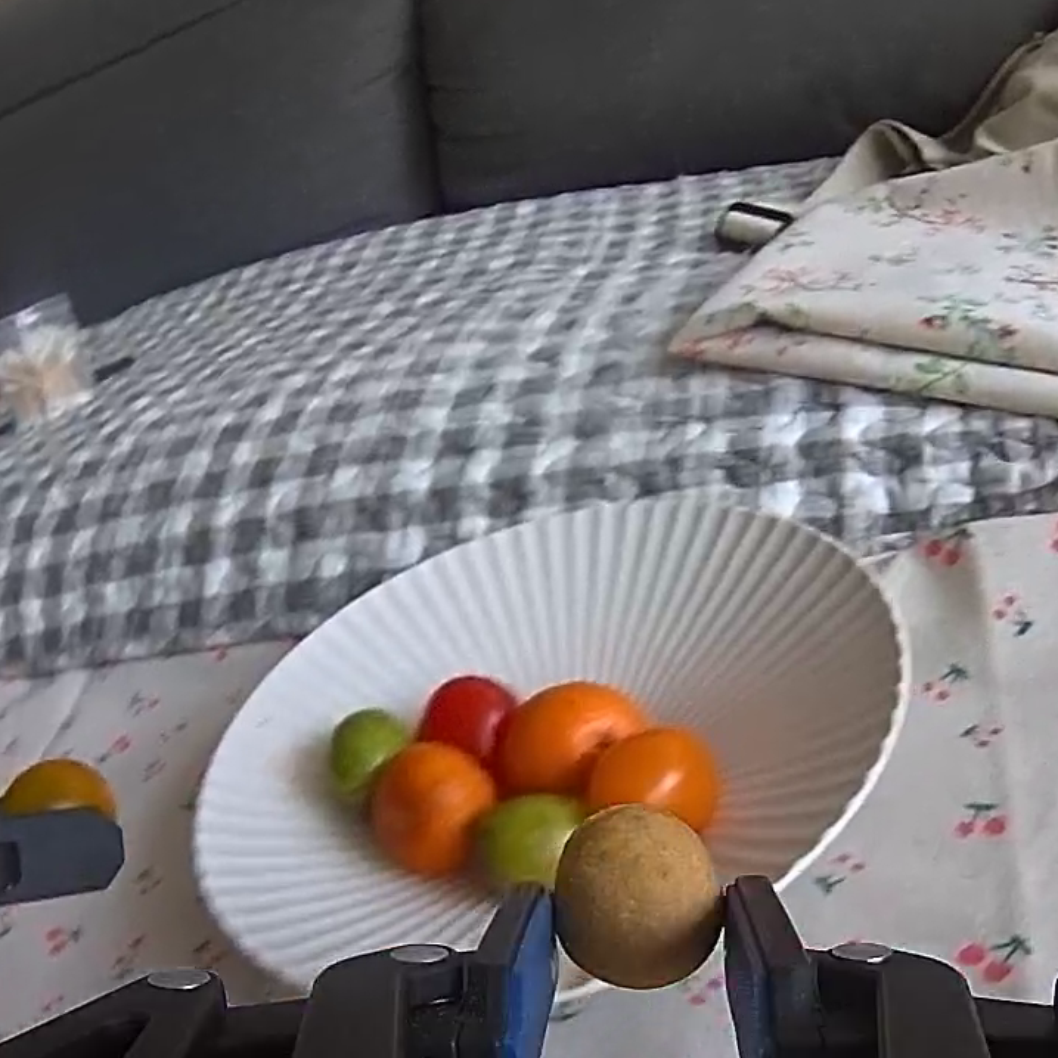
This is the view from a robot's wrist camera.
> Quick check: width of the brown fruit located at (639, 915)?
The real-world width of the brown fruit located at (639, 915) is close to 0.8 inches.
> I need the actual distance from the white ribbed bowl located at (745, 629) to the brown fruit located at (639, 915), not the on-screen one.
Straight-line distance, the white ribbed bowl located at (745, 629) to the brown fruit located at (639, 915): 8.9 inches.
